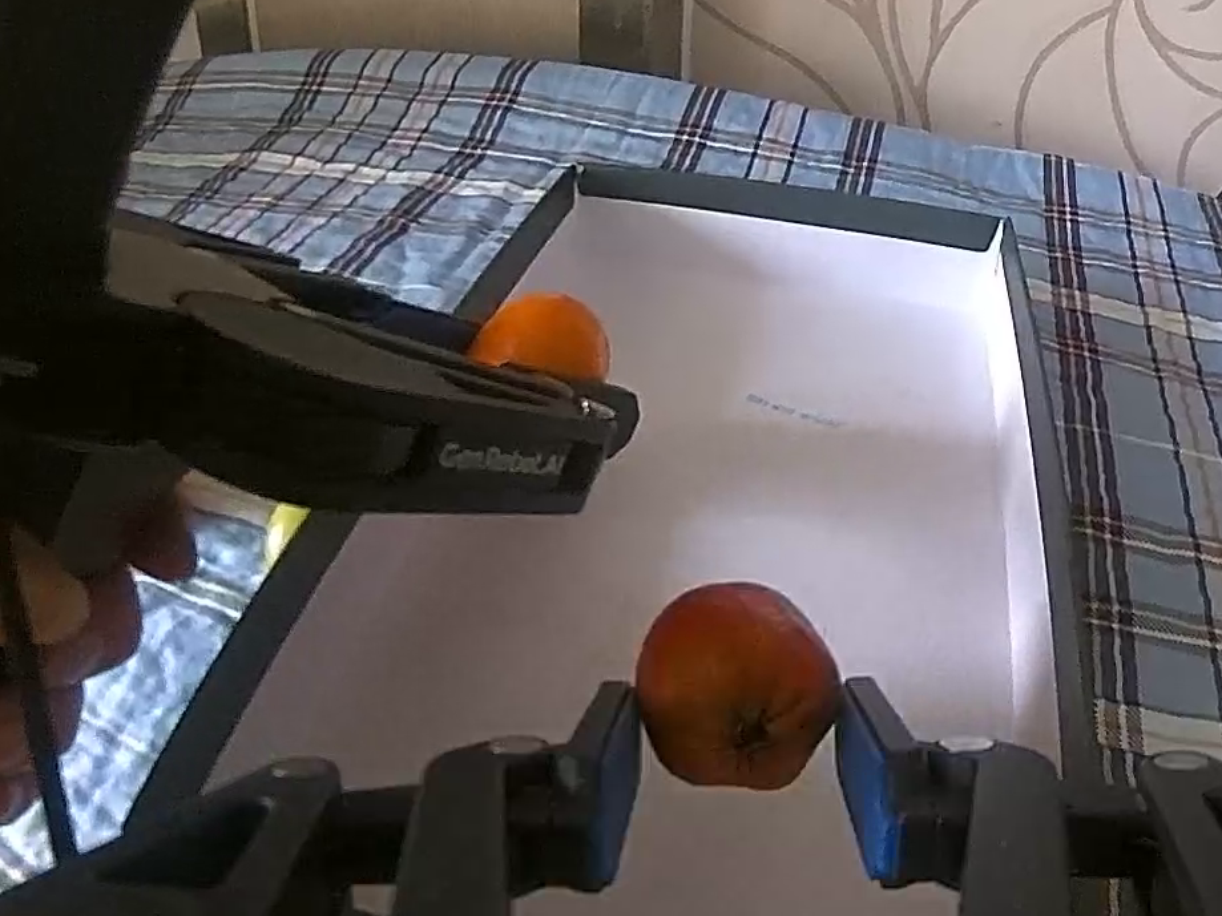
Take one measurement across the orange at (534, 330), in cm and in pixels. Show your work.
Actual size ≈ 3.2 cm
Endpoints: (485, 322), (608, 343)
Size in pixels = √((608 - 485)² + (343 - 322)²) = 125 px
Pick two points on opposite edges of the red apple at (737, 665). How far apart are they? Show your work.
Actual size ≈ 3.0 cm
Endpoints: (737, 582), (737, 786)
Size in pixels = 786 - 582 = 204 px
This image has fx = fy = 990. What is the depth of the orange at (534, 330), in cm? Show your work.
Distance from the camera = focal length · actual size / size in pixels = 990 · 3.2 / 125 = 25.3 cm
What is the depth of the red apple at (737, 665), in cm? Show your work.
Distance from the camera = focal length · actual size / size in pixels = 990 · 3.0 / 204 = 14.6 cm
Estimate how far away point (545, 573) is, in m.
0.260
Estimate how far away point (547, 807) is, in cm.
9.3
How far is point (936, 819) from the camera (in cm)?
9.3
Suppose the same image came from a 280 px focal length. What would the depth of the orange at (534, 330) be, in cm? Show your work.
Distance from the camera = focal length · actual size / size in pixels = 280 · 3.2 / 125 = 7.2 cm
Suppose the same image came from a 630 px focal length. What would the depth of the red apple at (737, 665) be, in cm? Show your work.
Distance from the camera = focal length · actual size / size in pixels = 630 · 3.0 / 204 = 9.3 cm
